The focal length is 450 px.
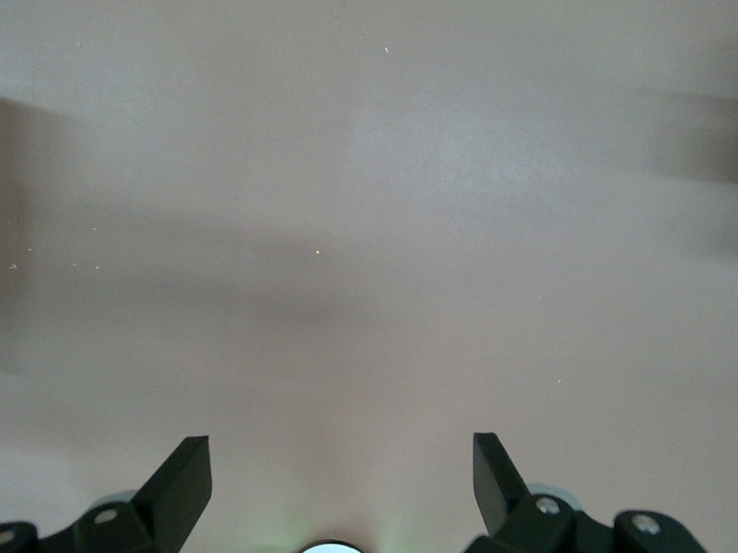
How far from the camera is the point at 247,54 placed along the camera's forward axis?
56.5 cm

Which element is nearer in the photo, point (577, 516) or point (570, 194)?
point (577, 516)

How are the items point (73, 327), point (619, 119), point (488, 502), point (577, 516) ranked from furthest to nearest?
point (73, 327) > point (619, 119) > point (488, 502) > point (577, 516)

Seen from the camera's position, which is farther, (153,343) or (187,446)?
(153,343)

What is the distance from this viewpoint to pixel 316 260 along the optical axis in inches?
24.27

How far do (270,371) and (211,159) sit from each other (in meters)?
0.31

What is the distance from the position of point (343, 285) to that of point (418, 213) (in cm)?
14.2

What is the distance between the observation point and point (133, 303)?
25.14 inches

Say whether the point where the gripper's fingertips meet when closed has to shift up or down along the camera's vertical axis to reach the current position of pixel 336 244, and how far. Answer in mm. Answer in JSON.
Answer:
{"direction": "up", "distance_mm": 106}

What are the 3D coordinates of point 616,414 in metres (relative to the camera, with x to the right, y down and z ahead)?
(0.356, 0.198, 0.645)

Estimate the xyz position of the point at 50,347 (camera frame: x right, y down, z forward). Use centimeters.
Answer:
(-47.9, 10.3, 65.8)

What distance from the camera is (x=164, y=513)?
117 mm

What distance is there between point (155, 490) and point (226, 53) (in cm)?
58.1

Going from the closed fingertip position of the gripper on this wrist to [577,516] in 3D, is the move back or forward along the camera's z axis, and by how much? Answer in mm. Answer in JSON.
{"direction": "back", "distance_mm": 61}

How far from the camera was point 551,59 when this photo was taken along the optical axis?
0.55 metres

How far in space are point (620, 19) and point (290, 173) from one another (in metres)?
0.45

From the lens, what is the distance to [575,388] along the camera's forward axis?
63.9 centimetres

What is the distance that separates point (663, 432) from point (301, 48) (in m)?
0.74

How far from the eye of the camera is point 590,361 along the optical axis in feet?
2.07

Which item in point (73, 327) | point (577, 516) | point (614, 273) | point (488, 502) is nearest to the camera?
point (577, 516)

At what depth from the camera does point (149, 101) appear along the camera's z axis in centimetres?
58.1

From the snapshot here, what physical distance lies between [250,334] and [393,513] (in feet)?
1.17

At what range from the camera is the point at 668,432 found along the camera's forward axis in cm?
64.7

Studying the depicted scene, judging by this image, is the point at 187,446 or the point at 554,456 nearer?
the point at 187,446

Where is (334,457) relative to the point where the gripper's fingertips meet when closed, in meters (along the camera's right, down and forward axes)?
(-0.045, 0.214, 0.513)

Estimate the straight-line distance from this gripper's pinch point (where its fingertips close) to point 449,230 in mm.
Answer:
468

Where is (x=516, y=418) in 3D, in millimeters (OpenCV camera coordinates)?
(211, 206, 652)
